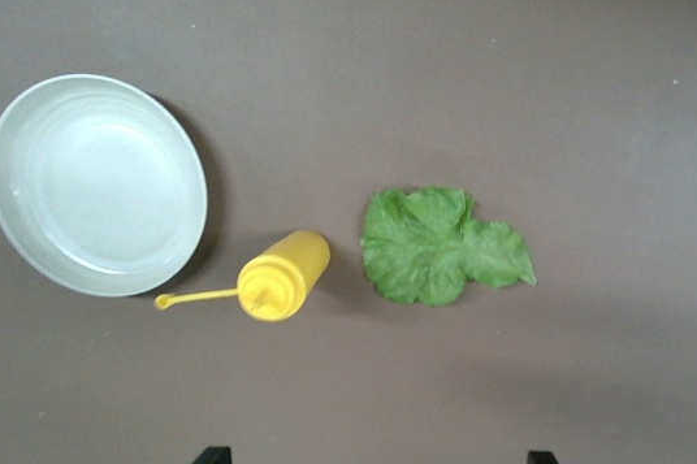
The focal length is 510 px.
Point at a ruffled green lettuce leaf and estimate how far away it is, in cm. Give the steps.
Position in the image: (442, 247)
Edges: (362, 249), (524, 242)
Apparent span = sqrt((524 - 362)^2 + (249 - 242)^2) = 162 px
Physical span ≈ 15.4 cm
Distance = focal length * physical span / apparent span = 510 * 15.4 / 162 = 48.5 cm
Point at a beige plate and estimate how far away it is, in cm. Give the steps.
Position in the image: (100, 182)
Edges: (102, 77), (102, 296)
Apparent span = 296 - 77 = 219 px
Physical span ≈ 20.0 cm
Distance = focal length * physical span / apparent span = 510 * 20.0 / 219 = 46.6 cm
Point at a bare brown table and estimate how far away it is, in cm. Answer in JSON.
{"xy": [622, 108], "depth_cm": 45.4}
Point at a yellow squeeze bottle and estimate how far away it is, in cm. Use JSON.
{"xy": [285, 273], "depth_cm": 34.6}
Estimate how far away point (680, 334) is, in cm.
50.1
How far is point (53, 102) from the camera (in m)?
0.445
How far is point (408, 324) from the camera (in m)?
0.503
